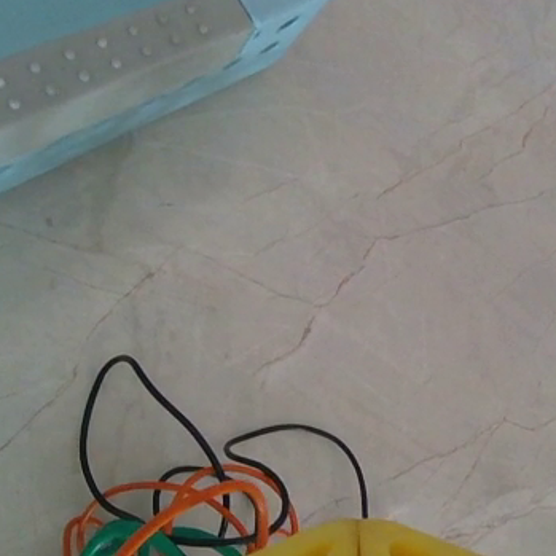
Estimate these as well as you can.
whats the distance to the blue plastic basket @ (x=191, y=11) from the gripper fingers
102mm

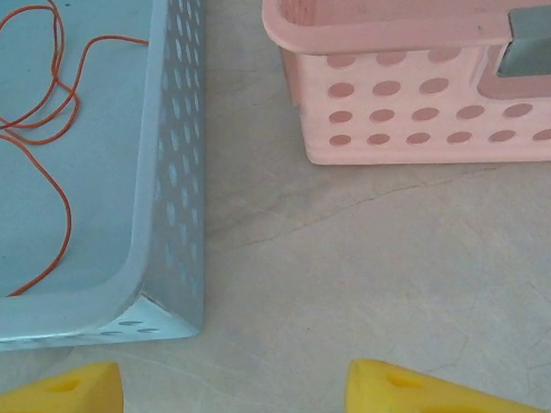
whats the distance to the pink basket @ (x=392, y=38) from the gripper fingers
98mm

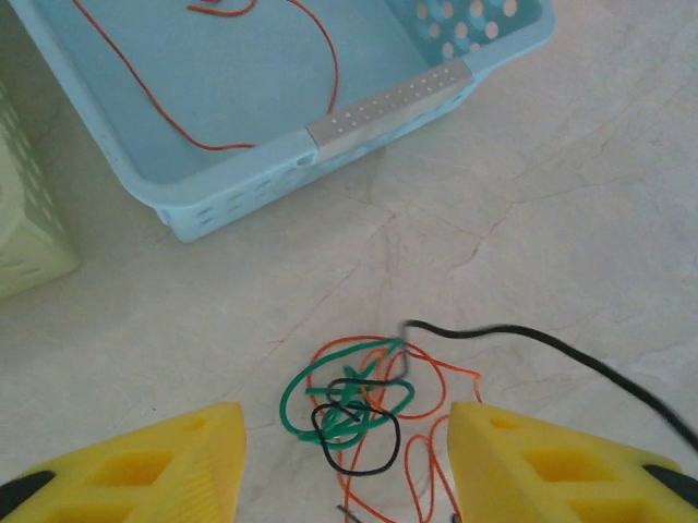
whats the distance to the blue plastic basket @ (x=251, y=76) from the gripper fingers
217mm

